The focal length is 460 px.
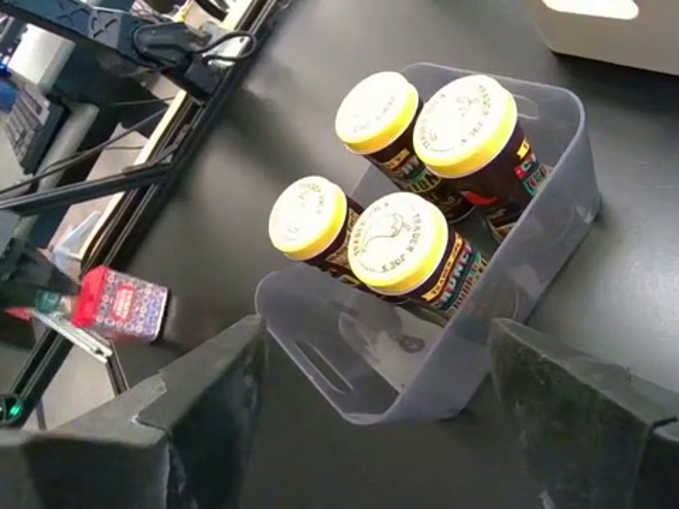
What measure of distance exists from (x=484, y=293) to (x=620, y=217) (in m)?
0.11

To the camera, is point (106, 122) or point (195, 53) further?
point (106, 122)

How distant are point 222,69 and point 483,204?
52.1 cm

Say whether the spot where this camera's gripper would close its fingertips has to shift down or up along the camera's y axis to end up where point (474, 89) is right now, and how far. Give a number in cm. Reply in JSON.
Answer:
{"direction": "up", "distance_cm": 9.6}

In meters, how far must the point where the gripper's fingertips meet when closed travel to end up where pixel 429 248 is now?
0.10

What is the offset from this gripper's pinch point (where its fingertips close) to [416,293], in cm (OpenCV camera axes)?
(2.6, -0.1, 10.3)

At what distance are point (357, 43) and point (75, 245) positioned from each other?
57.5 centimetres

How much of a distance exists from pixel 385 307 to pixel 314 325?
5.5 cm

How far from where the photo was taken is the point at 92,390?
578 millimetres

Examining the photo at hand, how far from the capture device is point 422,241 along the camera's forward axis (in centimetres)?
20.3

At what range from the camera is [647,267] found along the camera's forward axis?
0.24m

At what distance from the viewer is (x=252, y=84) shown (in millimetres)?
623

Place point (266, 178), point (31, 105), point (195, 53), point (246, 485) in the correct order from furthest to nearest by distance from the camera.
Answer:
point (31, 105)
point (195, 53)
point (266, 178)
point (246, 485)

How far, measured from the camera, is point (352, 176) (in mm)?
423

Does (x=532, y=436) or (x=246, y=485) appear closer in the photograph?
(x=532, y=436)

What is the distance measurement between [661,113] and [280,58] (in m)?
0.46

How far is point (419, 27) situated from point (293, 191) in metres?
0.27

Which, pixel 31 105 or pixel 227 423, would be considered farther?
pixel 31 105

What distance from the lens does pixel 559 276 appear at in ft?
0.89

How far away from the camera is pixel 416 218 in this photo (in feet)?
0.68

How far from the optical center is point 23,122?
999 millimetres

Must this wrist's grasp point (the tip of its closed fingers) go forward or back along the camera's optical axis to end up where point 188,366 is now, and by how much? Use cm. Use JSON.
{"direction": "back", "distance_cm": 3.4}

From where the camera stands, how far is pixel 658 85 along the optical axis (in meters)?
0.28

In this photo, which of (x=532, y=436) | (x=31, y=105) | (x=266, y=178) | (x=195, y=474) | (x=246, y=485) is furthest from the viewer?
(x=31, y=105)

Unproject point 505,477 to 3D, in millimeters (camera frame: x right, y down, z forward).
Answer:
(91, 122, 248)

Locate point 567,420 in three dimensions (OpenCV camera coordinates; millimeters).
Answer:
(38, 28, 76)

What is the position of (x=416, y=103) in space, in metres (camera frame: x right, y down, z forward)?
(0.042, -0.082, 0.250)
